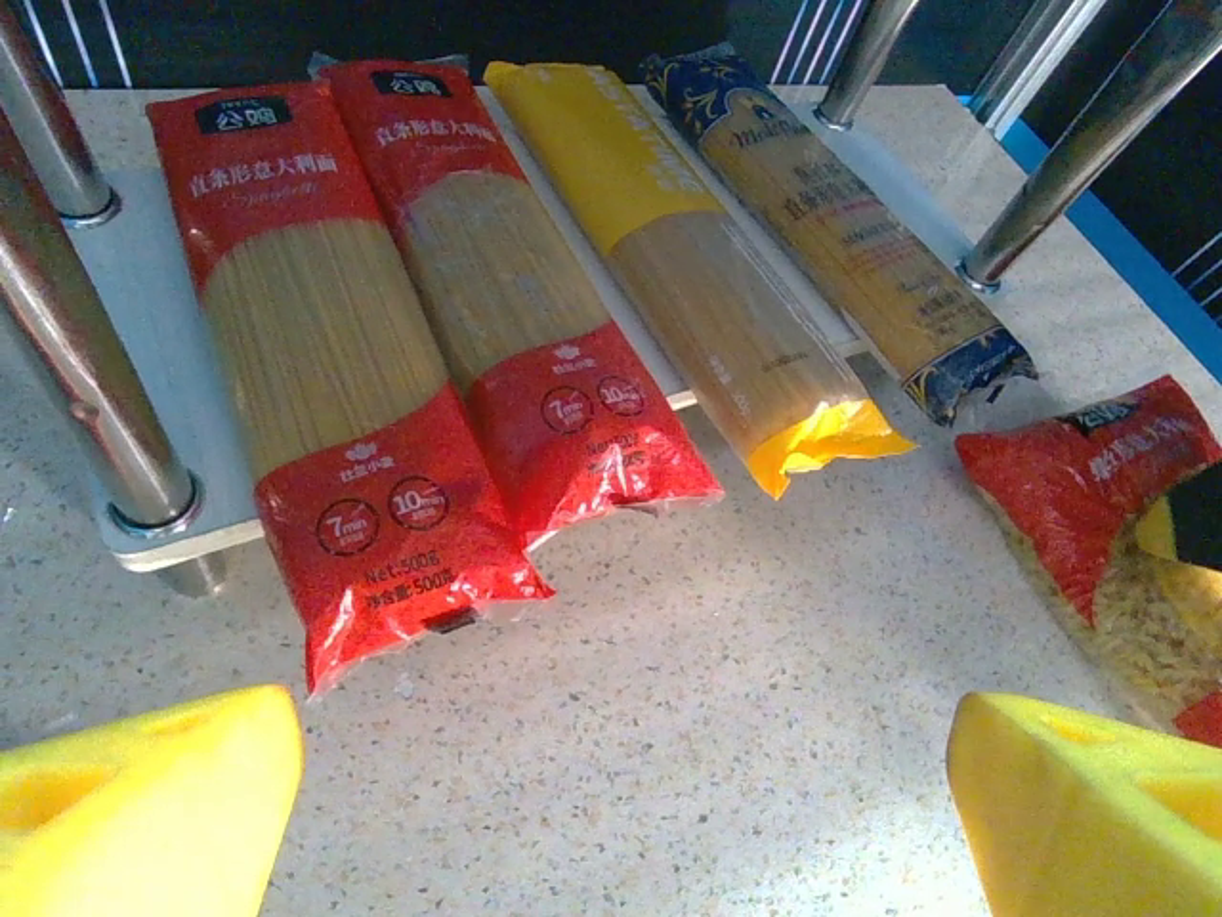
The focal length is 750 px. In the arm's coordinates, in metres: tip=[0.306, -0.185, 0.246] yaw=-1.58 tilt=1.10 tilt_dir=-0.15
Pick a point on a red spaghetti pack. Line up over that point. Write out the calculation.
Red spaghetti pack: at (392, 535)
Spot straight below the gripper: (458, 889)
Gap right in the picture ≈ -0.043 m
Gap up in the picture ≈ 0.095 m
Picture right, in the arm's axes = (cos(yaw), sin(yaw)) = (cos(-1.58), sin(-1.58)) = (-0.009, -1.000)
Picture up, in the arm's axes = (-sin(yaw), cos(yaw)) = (1.000, -0.009)
Move = gap right · picture right + gap up · picture up = -0.043 · (-0.009, -1.000) + 0.095 · (1.000, -0.009) = (0.095, 0.042) m
New position = tip + move = (0.306, -0.185) + (0.095, 0.042) = (0.401, -0.143) m
Distance to move = √(0.095² + 0.042²) = 0.104 m
Lined up already (within 0.02 m)? 0.104 ≥ 0.02, so no
